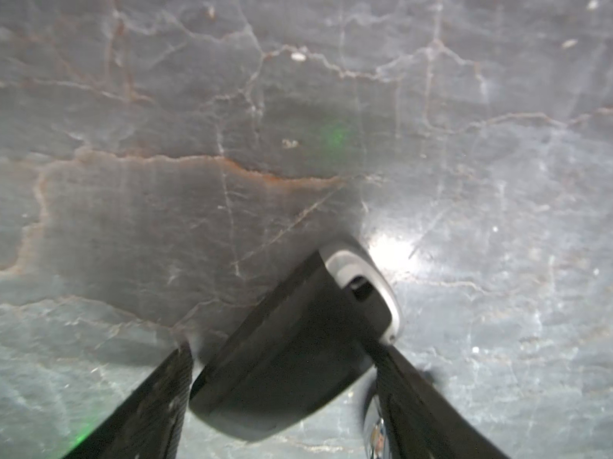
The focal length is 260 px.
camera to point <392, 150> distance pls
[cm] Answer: About 7.2 cm.
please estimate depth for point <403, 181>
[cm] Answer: It's roughly 7.6 cm from the lens.
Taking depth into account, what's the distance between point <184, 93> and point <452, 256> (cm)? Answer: Just about 9.1 cm.
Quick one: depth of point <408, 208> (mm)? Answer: It's roughly 80 mm from the lens.
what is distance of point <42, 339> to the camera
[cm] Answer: I'd estimate 8.3 cm.
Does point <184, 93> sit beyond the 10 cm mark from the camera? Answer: no
